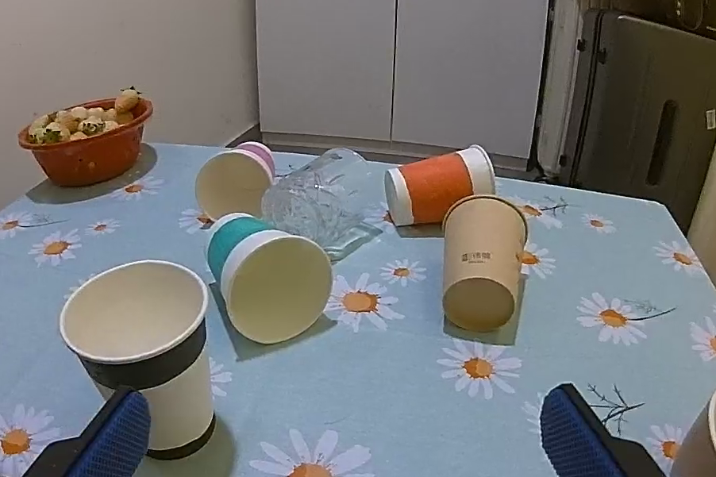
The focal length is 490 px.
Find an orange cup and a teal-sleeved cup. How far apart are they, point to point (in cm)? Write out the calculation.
Orange cup: pixel (440, 185), depth ≈ 43.3 cm
Teal-sleeved cup: pixel (269, 275), depth ≈ 30.7 cm
Gap across the image ≈ 15.5 cm
Depth gap = 43.3 − 30.7 = 12.6 cm
Distance = √(gap across the image² + depth gap²) = √(15.5² + 12.6²) = 20.0 cm
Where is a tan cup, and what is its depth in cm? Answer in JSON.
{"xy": [483, 259], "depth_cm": 32.1}
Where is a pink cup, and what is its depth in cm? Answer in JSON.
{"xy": [233, 179], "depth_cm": 44.0}
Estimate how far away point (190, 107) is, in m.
1.397
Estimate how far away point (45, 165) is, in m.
0.513
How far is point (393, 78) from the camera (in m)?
1.619
